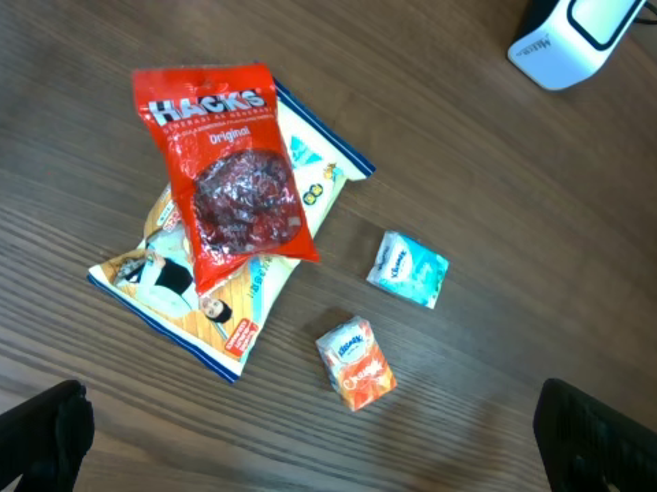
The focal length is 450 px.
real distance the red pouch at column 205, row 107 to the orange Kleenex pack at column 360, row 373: 25.9 cm
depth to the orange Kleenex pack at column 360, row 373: 40.0 cm
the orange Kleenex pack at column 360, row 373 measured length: 7.6 cm
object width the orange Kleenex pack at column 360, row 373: 5.2 cm
